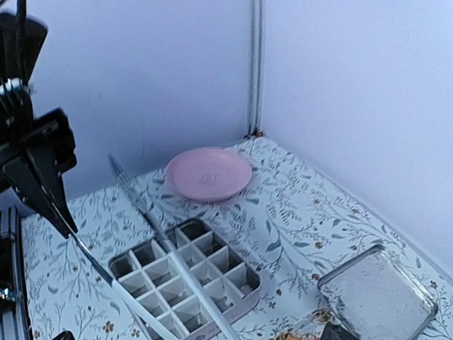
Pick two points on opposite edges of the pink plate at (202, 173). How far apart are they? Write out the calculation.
Actual span: about 19.8 cm
Edges: (166, 174), (251, 174)
Span in pixels = 251 - 166 = 85 px
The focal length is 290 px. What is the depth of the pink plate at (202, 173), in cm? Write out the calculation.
Depth = focal length * actual span / span in pixels = 290 * 19.8 / 85 = 67.6 cm
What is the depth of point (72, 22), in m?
0.48
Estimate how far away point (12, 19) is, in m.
0.19
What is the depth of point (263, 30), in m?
0.67
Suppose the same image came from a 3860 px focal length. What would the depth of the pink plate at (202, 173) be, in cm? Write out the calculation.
Depth = focal length * actual span / span in pixels = 3860 * 19.8 / 85 = 899.2 cm
